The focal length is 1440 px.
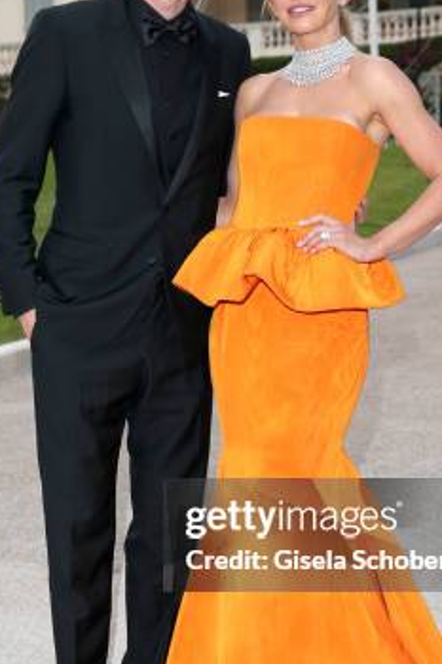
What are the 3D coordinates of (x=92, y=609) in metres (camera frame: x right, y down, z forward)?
(-0.33, 0.70, 3.64)

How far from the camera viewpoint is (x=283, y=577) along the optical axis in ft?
11.3

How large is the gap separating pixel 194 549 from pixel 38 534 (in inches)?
93.9

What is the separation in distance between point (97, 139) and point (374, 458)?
4013 mm

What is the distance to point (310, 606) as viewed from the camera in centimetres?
344

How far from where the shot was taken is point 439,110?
93.5ft

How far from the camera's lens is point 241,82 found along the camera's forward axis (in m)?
3.68

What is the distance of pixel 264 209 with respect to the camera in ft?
11.3

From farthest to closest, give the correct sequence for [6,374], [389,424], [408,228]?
[6,374]
[389,424]
[408,228]

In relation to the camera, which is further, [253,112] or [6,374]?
[6,374]

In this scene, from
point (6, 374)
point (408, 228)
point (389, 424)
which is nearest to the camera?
point (408, 228)

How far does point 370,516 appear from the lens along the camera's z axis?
11.7ft

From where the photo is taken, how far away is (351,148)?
3405 millimetres

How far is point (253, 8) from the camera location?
4349cm

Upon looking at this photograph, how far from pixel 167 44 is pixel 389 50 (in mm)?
32163

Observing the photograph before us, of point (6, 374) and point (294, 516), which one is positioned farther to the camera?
point (6, 374)

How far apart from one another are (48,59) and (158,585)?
137 cm

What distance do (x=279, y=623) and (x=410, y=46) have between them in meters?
32.3

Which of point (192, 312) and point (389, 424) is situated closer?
point (192, 312)

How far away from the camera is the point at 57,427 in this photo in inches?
140

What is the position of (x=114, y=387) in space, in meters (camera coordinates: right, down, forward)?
(-0.26, 0.14, 3.55)

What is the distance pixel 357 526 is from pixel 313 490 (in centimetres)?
15

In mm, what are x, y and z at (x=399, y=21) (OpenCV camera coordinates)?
(4616, -8029, 37118)
